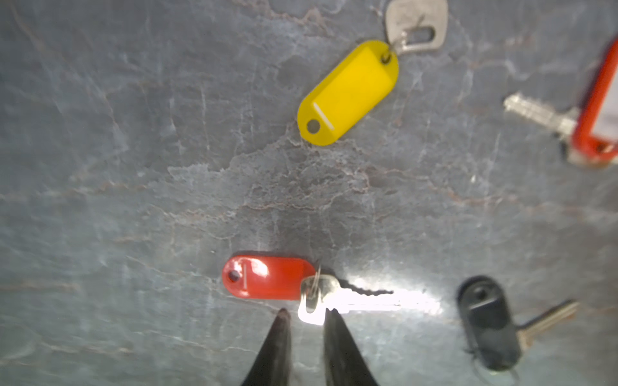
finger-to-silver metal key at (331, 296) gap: 0.8 inches.
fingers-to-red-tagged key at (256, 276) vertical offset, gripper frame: 0.1 inches up.
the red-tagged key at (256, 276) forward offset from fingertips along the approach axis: 0.8 inches.
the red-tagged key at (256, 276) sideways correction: 1.0 inches to the left.
